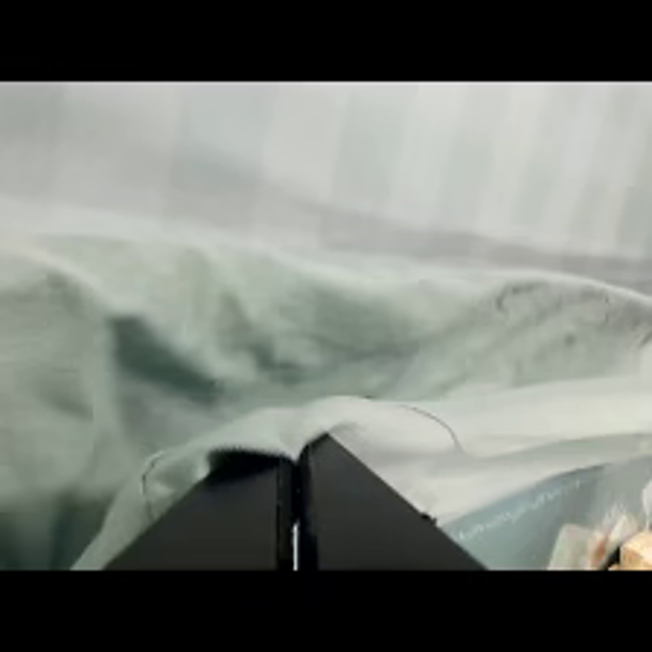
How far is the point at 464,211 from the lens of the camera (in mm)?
359

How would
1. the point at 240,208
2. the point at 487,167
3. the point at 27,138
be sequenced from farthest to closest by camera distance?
1. the point at 487,167
2. the point at 240,208
3. the point at 27,138

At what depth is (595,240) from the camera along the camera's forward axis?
483 millimetres

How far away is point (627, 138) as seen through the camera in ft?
1.522

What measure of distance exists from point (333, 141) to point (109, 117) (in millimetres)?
97

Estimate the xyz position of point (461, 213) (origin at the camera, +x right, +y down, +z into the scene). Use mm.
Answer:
(81, -63, 359)

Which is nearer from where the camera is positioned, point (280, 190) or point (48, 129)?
point (48, 129)

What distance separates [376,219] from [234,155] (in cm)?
8.6

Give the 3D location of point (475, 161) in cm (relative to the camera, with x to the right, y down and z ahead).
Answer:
(8.6, -8.9, 35.2)

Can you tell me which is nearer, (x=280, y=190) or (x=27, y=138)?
(x=27, y=138)

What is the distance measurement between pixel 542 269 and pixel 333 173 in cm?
21.1

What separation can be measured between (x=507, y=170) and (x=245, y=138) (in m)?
0.181

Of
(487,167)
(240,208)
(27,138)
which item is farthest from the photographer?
(487,167)

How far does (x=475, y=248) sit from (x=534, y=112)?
0.259ft

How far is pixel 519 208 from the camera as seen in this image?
0.397 metres

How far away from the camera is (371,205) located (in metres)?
0.308

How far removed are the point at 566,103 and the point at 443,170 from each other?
0.112 meters

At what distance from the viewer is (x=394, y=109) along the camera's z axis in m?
0.298

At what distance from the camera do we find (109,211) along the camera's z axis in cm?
22.3

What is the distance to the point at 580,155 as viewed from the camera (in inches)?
16.81

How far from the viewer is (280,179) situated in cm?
26.8

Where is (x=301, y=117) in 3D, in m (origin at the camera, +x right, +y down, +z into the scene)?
(-0.001, -0.083, 0.263)

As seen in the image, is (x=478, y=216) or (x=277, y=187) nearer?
(x=277, y=187)
